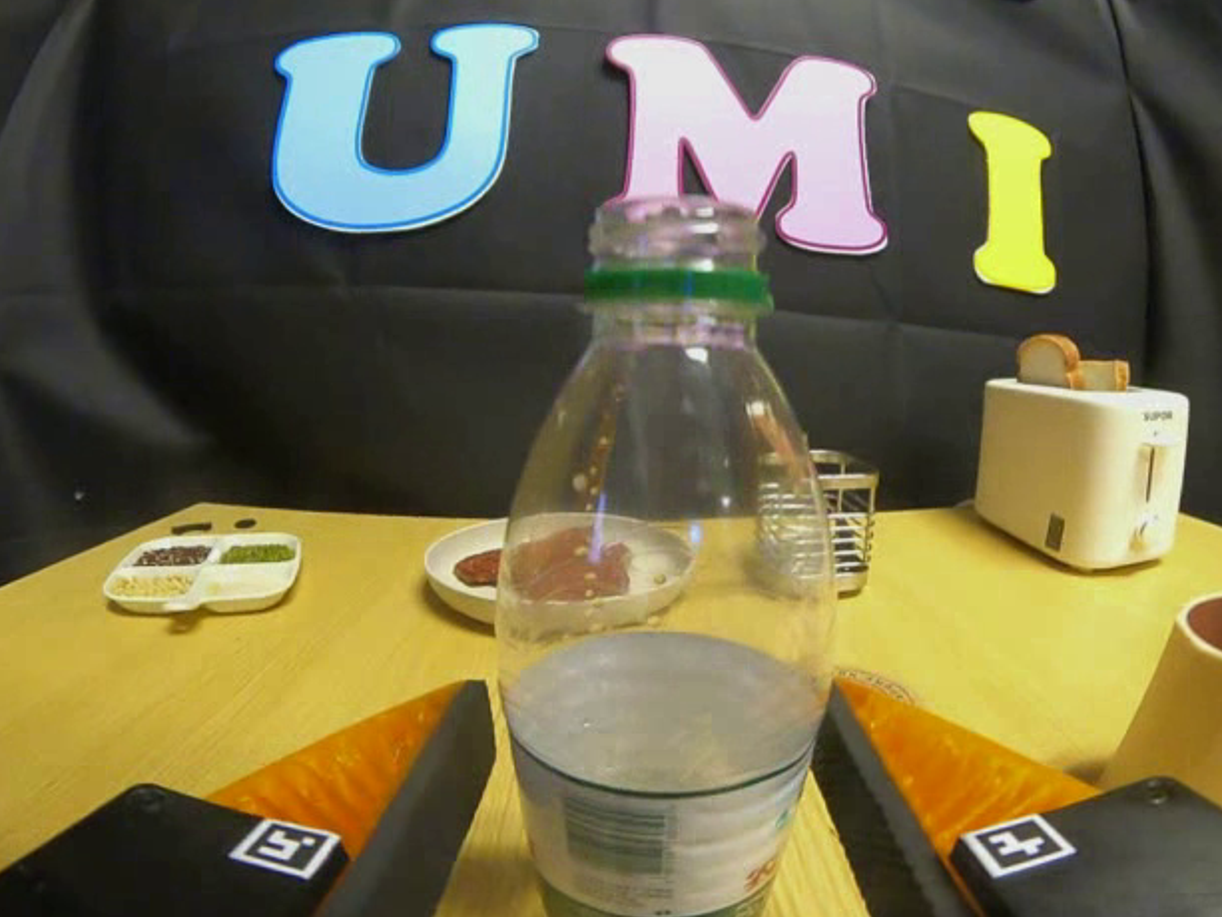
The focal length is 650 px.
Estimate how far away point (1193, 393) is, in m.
0.82
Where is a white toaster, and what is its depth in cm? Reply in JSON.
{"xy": [1087, 445], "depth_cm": 44.4}
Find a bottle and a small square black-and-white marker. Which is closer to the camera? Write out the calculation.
Bottle: at (670, 541), depth ~ 10.4 cm
Small square black-and-white marker: at (290, 850), depth ~ 6.2 cm
Comparison: 6.2 < 10.4
Closer: small square black-and-white marker
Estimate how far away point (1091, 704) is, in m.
0.27
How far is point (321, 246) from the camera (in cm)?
59.4
